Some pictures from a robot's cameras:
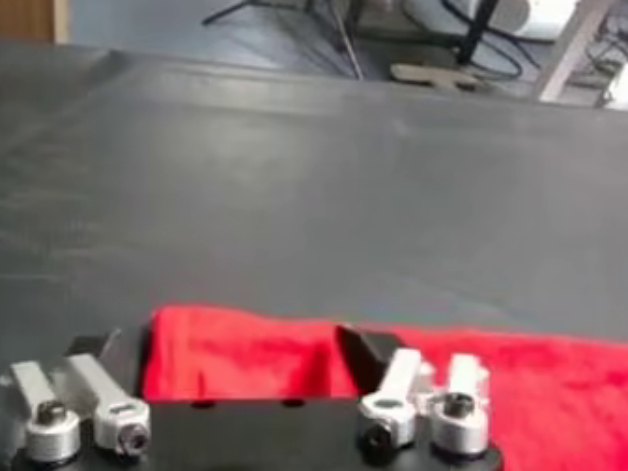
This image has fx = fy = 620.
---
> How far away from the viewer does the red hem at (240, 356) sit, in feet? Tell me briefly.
0.8 ft from the camera.
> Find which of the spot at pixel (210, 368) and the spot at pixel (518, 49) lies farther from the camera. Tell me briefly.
The spot at pixel (518, 49) sits farther back.
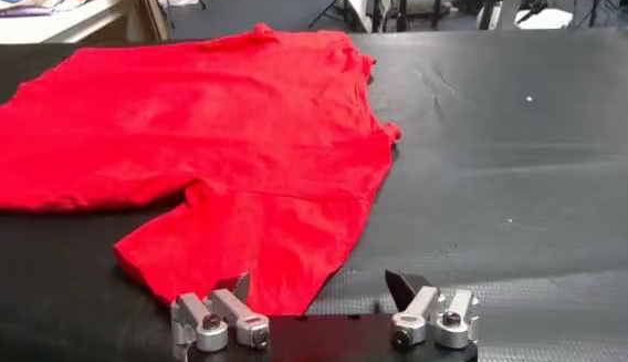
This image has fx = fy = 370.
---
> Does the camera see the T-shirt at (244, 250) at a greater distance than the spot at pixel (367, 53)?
no
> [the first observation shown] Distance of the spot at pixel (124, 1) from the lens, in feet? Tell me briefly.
Somewhere near 7.0 ft.
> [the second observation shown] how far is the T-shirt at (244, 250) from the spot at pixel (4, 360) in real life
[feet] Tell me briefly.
0.5 ft
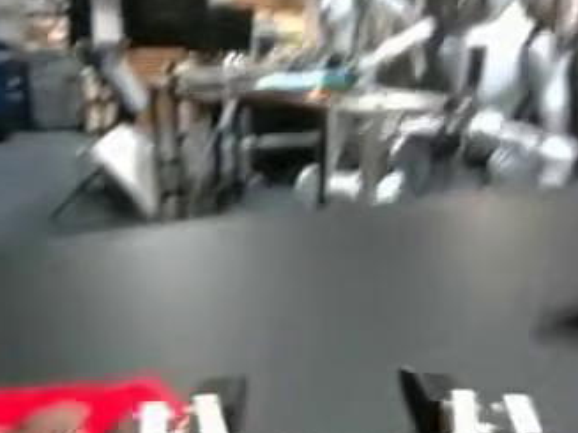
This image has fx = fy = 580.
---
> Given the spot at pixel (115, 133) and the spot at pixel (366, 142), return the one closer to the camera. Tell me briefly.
The spot at pixel (366, 142), by the look of it.
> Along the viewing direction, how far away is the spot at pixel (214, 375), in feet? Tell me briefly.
The camera is 1.2 ft from the spot at pixel (214, 375).
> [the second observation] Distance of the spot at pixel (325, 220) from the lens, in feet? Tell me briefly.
I'd estimate 0.9 ft.
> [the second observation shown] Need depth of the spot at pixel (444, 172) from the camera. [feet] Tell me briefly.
Roughly 1.1 ft from the viewpoint.
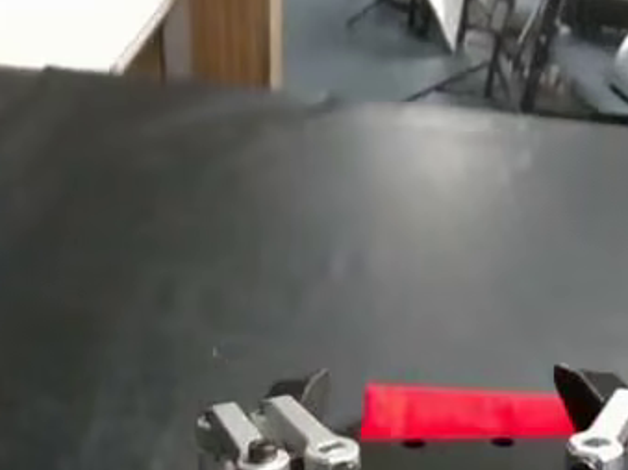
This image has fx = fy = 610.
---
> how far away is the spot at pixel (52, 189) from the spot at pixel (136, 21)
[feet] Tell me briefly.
That's roughly 1.2 ft.
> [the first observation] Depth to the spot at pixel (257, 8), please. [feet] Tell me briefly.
Close to 7.6 ft.
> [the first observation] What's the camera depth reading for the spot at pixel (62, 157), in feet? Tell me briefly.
0.9 ft, roughly.
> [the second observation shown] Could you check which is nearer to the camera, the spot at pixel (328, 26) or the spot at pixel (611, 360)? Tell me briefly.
The spot at pixel (611, 360) is closest.
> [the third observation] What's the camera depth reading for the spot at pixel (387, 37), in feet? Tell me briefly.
About 9.5 ft from the camera.
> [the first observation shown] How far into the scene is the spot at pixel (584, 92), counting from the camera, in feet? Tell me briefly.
Close to 7.9 ft.
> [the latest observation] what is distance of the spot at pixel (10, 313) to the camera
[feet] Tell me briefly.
1.0 ft, roughly.
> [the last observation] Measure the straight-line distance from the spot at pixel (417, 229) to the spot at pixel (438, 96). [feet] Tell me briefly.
Estimated: 7.4 ft.
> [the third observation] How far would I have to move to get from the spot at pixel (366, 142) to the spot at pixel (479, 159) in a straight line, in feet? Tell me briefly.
Looks like 1.5 ft.
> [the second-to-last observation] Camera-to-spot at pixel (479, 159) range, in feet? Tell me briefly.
Depth: 6.8 ft.
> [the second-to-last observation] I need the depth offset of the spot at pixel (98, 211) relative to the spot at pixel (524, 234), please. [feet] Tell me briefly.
8.8 ft.
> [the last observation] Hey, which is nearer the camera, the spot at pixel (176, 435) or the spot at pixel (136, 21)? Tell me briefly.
The spot at pixel (176, 435) is in front.
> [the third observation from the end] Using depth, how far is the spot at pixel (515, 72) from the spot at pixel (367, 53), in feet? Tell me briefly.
Just about 0.7 ft.
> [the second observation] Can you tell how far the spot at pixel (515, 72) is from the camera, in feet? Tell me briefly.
1.6 ft.
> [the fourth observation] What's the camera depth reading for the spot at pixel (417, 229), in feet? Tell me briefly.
I'd say 1.2 ft.
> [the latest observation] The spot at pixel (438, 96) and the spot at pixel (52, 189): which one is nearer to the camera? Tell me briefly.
The spot at pixel (52, 189) is nearer the lens.
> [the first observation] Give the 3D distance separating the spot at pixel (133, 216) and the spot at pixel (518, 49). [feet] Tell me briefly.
8.6 ft or so.
